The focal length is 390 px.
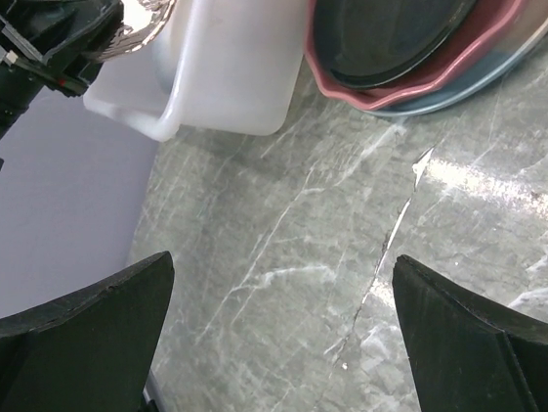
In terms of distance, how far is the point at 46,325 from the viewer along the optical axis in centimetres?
8.0

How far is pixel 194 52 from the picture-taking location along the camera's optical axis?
11.51 inches

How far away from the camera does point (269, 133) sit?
39.3 cm

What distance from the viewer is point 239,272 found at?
425 mm

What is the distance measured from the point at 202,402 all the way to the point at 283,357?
166 mm

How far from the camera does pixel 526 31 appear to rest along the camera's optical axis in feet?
0.686

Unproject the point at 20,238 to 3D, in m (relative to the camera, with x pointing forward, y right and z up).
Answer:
(0.649, -0.419, -0.053)

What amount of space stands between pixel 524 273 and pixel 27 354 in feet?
0.746

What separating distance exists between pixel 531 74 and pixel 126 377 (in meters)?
0.253

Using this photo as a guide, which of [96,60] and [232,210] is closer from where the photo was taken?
[96,60]

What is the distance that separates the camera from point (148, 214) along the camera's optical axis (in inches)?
26.30

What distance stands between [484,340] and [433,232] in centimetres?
19.0

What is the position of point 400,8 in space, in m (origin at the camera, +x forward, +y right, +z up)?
(0.268, 0.090, 0.139)

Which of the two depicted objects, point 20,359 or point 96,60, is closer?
point 20,359

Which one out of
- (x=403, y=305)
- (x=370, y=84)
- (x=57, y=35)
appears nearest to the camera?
(x=403, y=305)

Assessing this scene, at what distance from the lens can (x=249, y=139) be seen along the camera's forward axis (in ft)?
1.470

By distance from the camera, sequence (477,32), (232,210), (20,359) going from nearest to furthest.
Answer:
(20,359)
(477,32)
(232,210)

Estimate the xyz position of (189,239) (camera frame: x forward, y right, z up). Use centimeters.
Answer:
(53.2, -11.4, -4.6)

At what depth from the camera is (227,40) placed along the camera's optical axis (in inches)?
12.21

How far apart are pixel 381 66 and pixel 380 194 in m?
0.092

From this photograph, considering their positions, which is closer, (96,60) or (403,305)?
(403,305)

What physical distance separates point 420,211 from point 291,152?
15.8cm

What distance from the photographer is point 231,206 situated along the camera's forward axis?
45.8cm
